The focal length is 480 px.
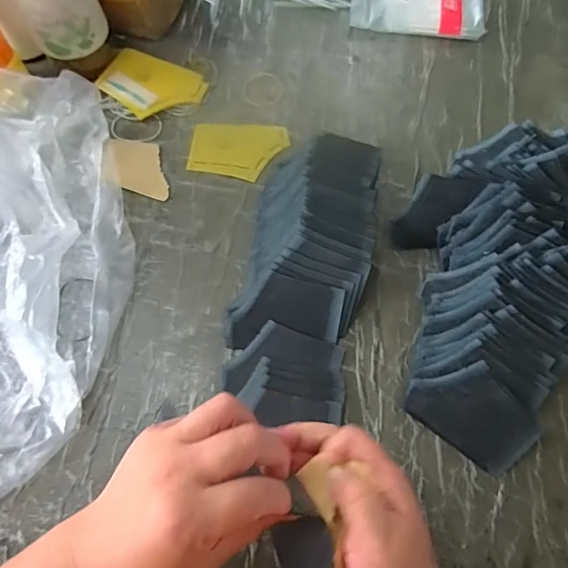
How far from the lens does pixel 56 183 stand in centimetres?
46.2

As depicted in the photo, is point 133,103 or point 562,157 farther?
point 133,103

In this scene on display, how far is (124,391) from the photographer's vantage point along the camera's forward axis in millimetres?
443

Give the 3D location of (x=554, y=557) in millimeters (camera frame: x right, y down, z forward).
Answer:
(218, 222, 365)

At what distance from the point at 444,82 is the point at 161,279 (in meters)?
0.41

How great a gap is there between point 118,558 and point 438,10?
2.139 feet

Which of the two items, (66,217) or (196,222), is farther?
(196,222)

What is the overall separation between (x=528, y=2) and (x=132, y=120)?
1.747 feet

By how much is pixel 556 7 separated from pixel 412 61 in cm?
22.4

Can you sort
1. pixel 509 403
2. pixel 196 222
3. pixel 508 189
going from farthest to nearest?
pixel 196 222
pixel 508 189
pixel 509 403

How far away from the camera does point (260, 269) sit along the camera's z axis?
45.9 cm

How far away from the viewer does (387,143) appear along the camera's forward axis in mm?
546

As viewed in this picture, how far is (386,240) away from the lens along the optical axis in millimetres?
496

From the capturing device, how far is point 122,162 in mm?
537

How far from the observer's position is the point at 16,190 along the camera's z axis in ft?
1.50

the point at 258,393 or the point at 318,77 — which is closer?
the point at 258,393

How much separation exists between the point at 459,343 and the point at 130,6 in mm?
513

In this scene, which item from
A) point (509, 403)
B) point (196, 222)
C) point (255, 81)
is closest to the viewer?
point (509, 403)

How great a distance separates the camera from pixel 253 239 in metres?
0.49

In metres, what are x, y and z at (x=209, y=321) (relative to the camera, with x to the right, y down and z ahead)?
(-0.070, 0.036, 0.467)

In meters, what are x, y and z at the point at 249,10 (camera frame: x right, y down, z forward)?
(-0.042, -0.346, 0.627)

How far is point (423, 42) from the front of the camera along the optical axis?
59.8 cm

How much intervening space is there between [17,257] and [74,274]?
0.09 m
